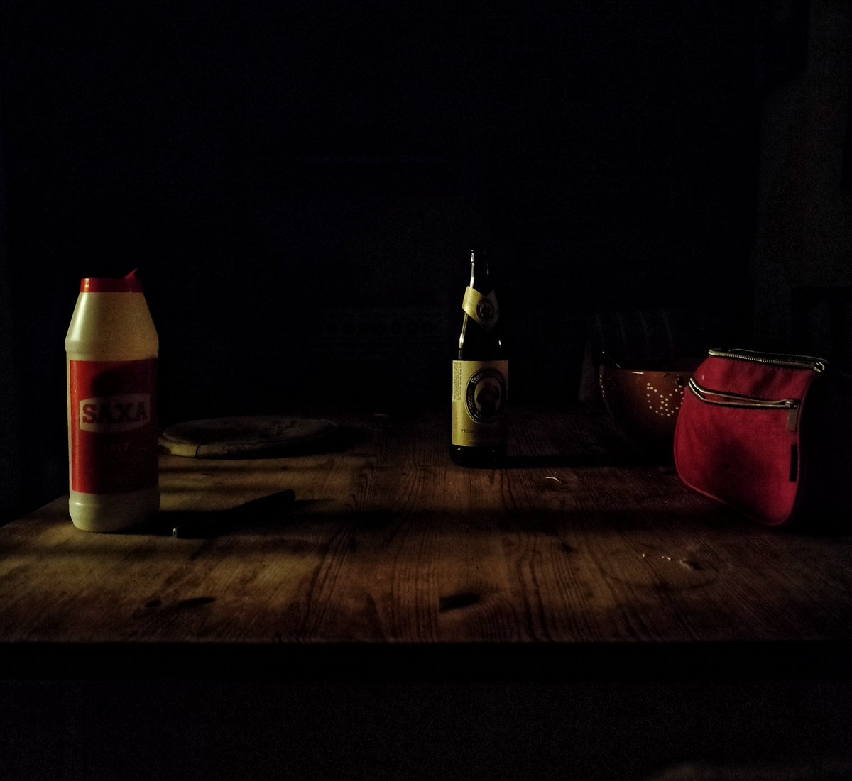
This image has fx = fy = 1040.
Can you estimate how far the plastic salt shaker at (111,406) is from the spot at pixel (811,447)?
~62.2 centimeters

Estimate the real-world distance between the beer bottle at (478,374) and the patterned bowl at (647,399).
~21.6 centimeters

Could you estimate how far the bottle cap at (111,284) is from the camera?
~93.2 centimeters

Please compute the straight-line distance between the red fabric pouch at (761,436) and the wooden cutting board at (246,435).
~68.2 centimeters

